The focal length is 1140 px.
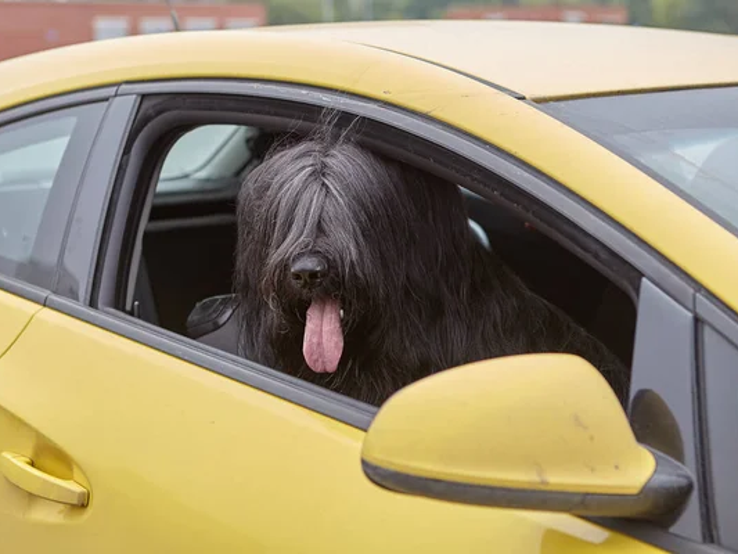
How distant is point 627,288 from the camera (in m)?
1.44

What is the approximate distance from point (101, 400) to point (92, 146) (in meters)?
0.59

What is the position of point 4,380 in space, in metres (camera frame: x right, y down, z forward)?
(-0.66, 0.19, 2.07)

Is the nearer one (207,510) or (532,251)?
(207,510)

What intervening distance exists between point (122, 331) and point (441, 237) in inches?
26.1

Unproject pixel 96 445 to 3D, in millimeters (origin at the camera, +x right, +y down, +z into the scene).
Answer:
(-444, 274, 1860)

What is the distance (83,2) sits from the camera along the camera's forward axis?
85.3 feet

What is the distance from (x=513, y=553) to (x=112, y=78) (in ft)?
4.36

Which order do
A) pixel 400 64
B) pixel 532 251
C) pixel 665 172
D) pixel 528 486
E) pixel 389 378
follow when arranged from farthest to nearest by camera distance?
1. pixel 532 251
2. pixel 389 378
3. pixel 400 64
4. pixel 665 172
5. pixel 528 486

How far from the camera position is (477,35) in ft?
7.23

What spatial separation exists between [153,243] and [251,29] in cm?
137

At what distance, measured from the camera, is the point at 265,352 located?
2.31 m

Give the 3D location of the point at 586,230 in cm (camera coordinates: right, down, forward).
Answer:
(28, -6, 146)

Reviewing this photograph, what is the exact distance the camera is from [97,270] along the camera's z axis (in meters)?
2.18

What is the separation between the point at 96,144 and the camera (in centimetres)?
224

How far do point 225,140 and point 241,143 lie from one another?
0.59 ft

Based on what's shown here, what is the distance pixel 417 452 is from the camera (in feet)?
4.02

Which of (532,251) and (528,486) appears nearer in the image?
(528,486)

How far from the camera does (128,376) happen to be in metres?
1.91

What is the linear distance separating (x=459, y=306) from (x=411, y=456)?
3.55 ft

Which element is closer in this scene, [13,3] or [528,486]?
[528,486]

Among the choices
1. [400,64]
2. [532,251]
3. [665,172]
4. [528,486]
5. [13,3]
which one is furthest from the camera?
[13,3]

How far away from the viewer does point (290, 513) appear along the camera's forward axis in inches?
62.1
